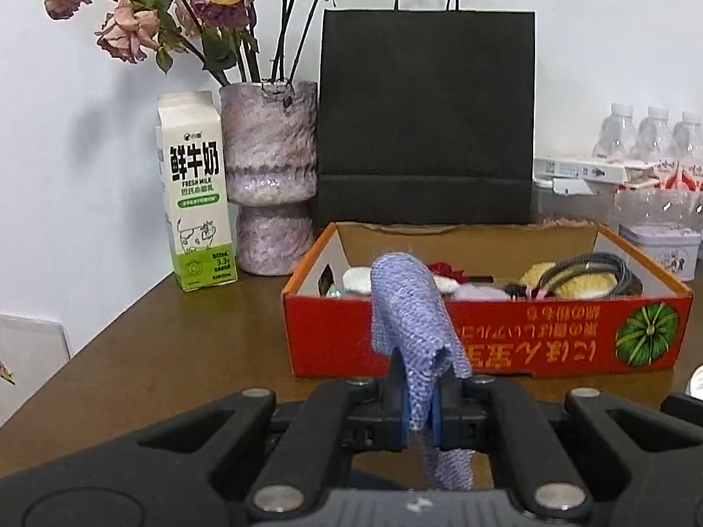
(1) Distance from the black paper bag near (424, 132) to the lilac cloth near (410, 315)?
A) 147 centimeters
B) 44 centimeters
C) 81 centimeters
D) 24 centimeters
Solution: B) 44 centimeters
(2) I'm wondering whether the black paper bag near (424, 132) is less wide than 40 centimeters.
A) No
B) Yes
Solution: B) Yes
(3) Now determine: the lilac cloth near (410, 315) or the mottled purple vase near (267, 118), which is farther from the camera?
A) the mottled purple vase
B) the lilac cloth
Solution: A) the mottled purple vase
(4) How much distance separates the camera from the black paper bag near (424, 132)?
A) 25 centimeters
B) 119 centimeters
C) 259 centimeters
D) 55 centimeters
Solution: D) 55 centimeters
(5) How much distance lies between the red cardboard box near (550, 339) and the mottled purple vase near (267, 118), point to point?
A) 24 centimeters
B) 63 centimeters
C) 39 centimeters
D) 15 centimeters
Solution: C) 39 centimeters
